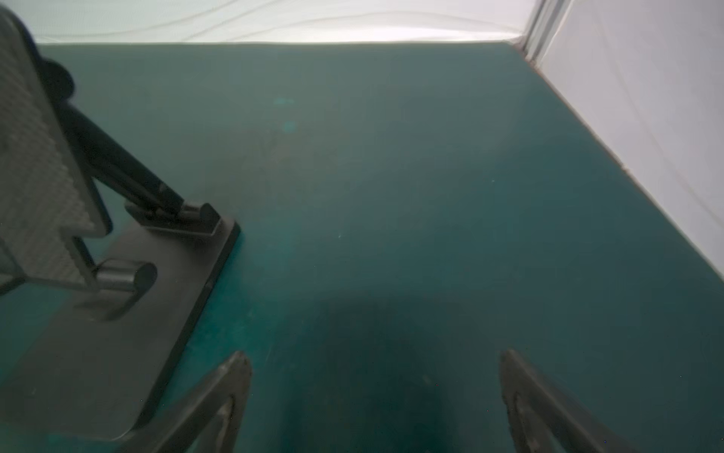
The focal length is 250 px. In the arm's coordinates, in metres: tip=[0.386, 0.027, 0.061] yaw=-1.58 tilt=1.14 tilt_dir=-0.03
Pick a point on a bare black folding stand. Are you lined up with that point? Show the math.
Bare black folding stand: at (84, 384)
Where the gripper would land if lowered vertically: (366, 385)
Gap right in the picture ≈ -0.137 m
Gap up in the picture ≈ 0.001 m
Picture right, in the arm's axes = (cos(yaw), sin(yaw)) = (cos(-1.58), sin(-1.58)) = (-0.009, -1.000)
Picture up, in the arm's axes = (-sin(yaw), cos(yaw)) = (1.000, -0.009)
Move = gap right · picture right + gap up · picture up = -0.137 · (-0.009, -1.000) + 0.001 · (1.000, -0.009) = (0.002, 0.137) m
Target = tip + move = (0.386, 0.027) + (0.002, 0.137) = (0.388, 0.164) m
Distance to move = √(0.002² + 0.137²) = 0.137 m
Lined up (within 0.02 m)? 0.137 ≥ 0.02, so no
